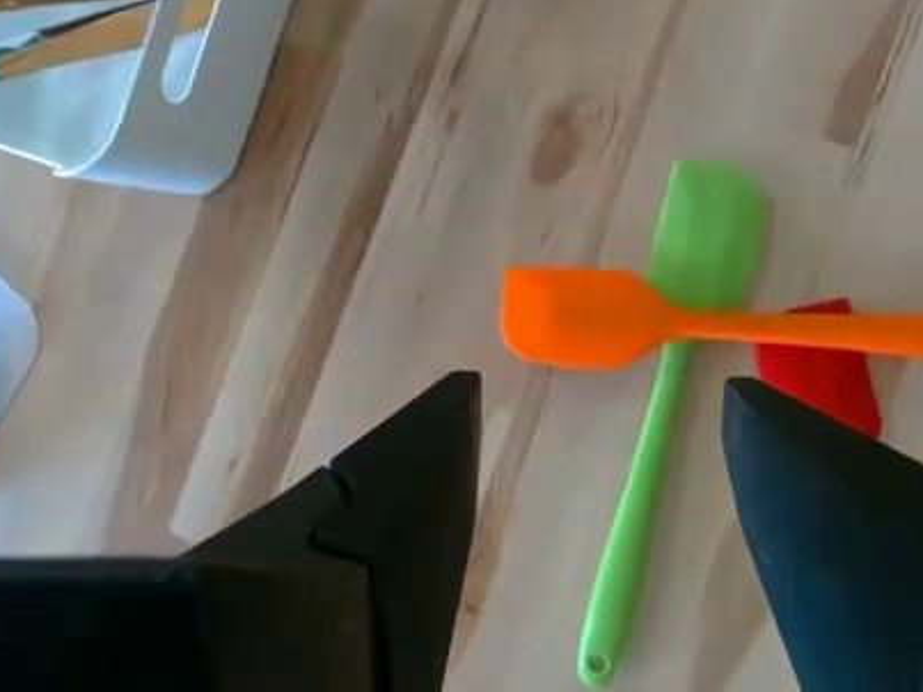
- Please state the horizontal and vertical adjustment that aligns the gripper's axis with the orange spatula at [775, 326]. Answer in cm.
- Shift 8.0 cm right and 5.2 cm down.
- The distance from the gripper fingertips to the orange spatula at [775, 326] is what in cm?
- Something like 18.2 cm.
